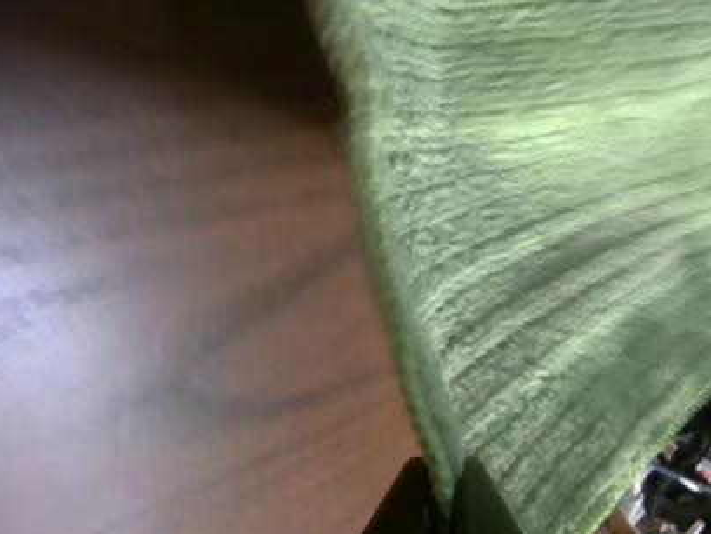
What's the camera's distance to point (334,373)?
18.7 cm.
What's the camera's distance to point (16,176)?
10.6 cm.
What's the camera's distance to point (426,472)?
8.3 cm.
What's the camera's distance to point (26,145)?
10.5 cm.
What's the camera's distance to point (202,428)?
16.5 cm.
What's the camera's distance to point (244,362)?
16.1 cm.
